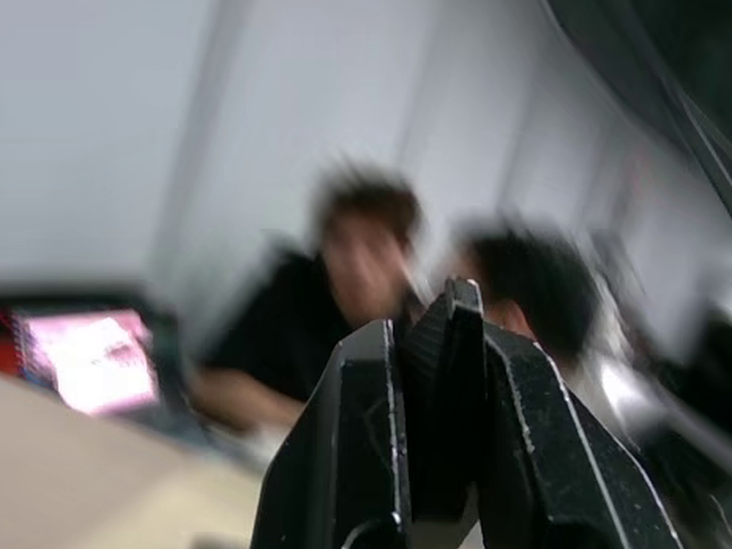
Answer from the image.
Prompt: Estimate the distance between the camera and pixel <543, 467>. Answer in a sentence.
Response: Measured from the camera, pixel <543, 467> is 6.2 cm away.

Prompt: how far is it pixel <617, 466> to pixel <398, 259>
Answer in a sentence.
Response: In the real scene, pixel <617, 466> and pixel <398, 259> are separated by 96.9 cm, point to point.

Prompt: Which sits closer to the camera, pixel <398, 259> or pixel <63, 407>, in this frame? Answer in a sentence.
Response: Between pixel <398, 259> and pixel <63, 407>, the lens is nearest to pixel <63, 407>.

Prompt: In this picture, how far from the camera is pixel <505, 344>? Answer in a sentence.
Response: The distance from the camera to pixel <505, 344> is 8.2 cm.

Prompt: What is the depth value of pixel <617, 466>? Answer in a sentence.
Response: From the look of it, pixel <617, 466> is 6.4 cm from the camera.

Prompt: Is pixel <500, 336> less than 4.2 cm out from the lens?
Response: no

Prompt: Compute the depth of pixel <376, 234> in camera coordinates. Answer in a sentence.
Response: In camera coordinates, pixel <376, 234> has a depth of 102.0 cm.

